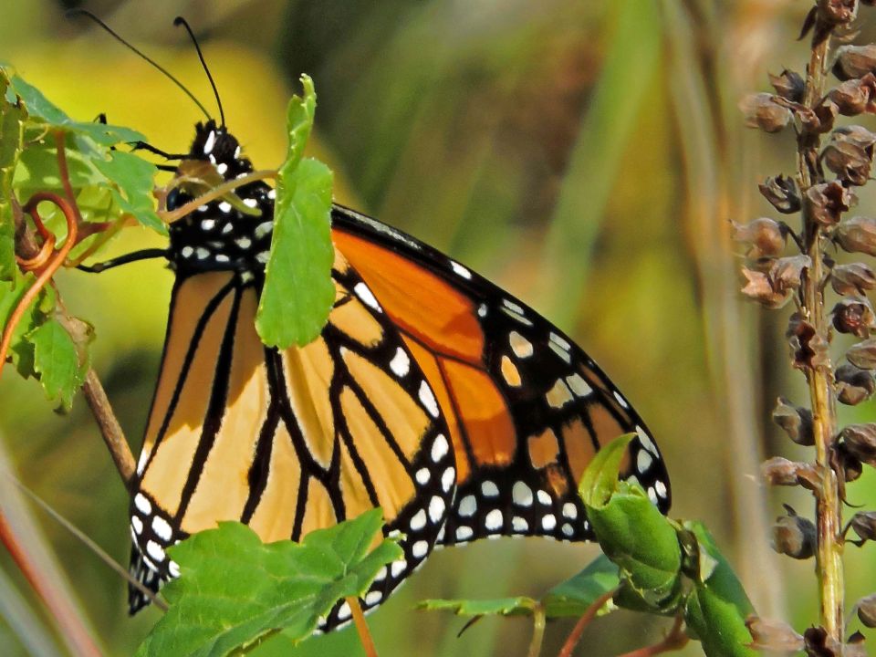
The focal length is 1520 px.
Give the true size of the serrated green leaf at (299, 240) along its longest axis. (Unit: cm) Format: JSON
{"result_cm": 3}
Please determine how far apart the thin twig at (820, 371) and the serrated green leaf at (299, 240) are. (Unit: cm) Format: JSON
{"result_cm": 6}
Along the viewing direction, how far away is the dried seed pod at (765, 112)? (Unit: cm) Format: JSON
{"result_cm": 15}
